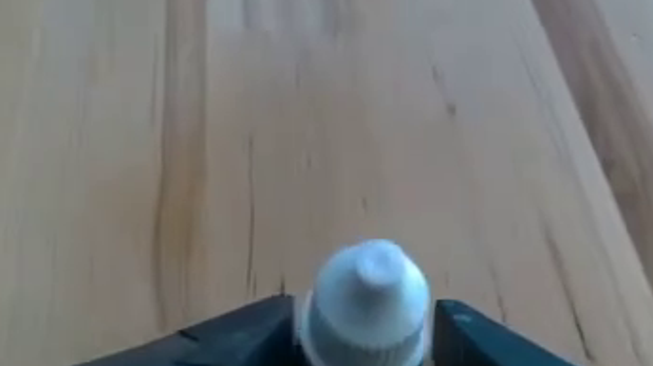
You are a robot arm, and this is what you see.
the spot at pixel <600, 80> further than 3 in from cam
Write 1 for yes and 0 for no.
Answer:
1
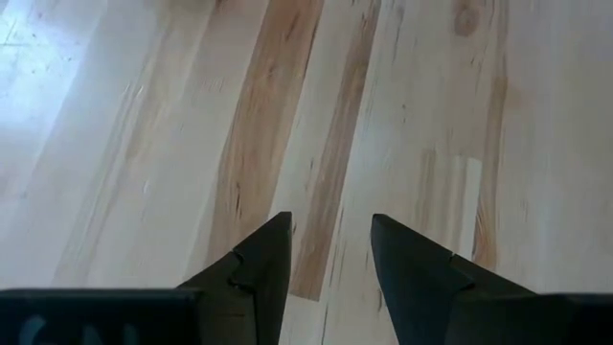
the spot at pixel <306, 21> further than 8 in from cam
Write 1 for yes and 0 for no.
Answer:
1
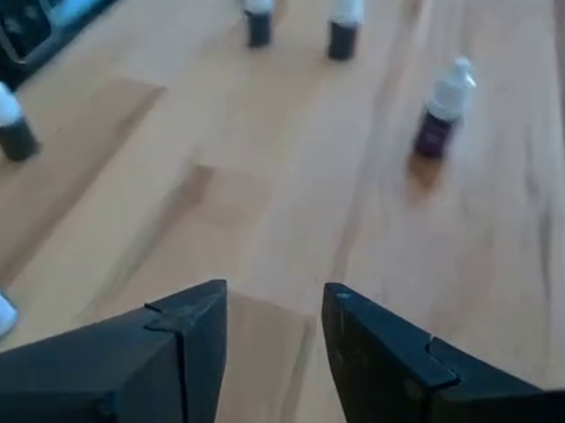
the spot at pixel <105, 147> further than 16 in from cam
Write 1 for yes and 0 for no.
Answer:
0
